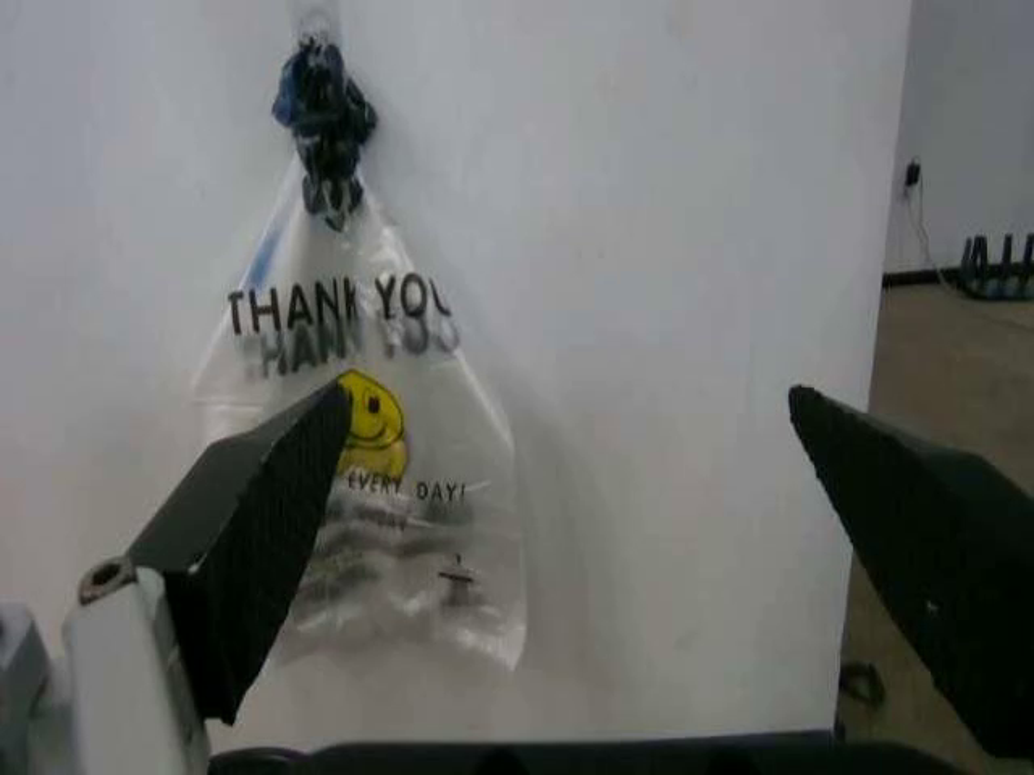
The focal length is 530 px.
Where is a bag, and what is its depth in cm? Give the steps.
Pixel: (332, 302)
Opposite edges: (202, 409), (459, 326)
Size in the image = √((459 - 202)² + (409 - 326)²) = 270 px
Real size ≈ 25.4 cm
Distance = focal length × real size / size in the image = 530 × 25.4 / 270 = 49.9 cm
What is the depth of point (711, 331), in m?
0.506
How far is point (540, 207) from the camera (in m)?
0.482
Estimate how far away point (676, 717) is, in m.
0.608
